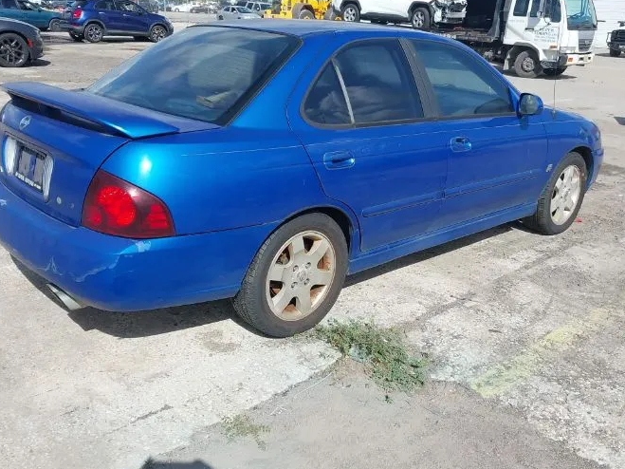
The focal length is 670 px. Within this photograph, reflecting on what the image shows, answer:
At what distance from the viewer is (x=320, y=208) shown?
3.51 metres

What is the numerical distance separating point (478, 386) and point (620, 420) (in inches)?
25.2

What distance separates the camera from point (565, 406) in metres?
3.26

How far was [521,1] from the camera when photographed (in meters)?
19.0

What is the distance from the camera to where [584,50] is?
19.3 m

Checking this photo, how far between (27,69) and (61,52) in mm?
4614

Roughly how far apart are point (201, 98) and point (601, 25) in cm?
3807

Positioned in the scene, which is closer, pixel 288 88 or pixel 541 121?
pixel 288 88

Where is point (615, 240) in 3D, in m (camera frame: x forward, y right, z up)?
(5.74, 2.54, -0.05)

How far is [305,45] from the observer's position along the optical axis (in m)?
3.60

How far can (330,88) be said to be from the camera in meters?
3.62

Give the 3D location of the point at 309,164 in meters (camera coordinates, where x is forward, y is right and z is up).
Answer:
(3.35, -0.01, 0.35)

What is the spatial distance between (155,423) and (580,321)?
266cm

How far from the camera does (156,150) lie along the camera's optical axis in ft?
9.39

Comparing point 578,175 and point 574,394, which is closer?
point 574,394

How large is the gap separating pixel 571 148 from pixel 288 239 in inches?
119

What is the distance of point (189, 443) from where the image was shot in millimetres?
2763

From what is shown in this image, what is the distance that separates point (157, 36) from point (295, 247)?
911 inches

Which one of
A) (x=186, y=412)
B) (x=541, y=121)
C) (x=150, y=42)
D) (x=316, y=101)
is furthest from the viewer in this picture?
(x=150, y=42)

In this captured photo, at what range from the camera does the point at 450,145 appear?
416 cm

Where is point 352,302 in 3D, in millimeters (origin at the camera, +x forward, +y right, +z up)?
(4141, 242, -414)

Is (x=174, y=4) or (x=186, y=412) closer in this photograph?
(x=186, y=412)

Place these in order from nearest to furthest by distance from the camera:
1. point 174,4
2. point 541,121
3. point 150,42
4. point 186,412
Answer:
point 186,412 → point 541,121 → point 150,42 → point 174,4
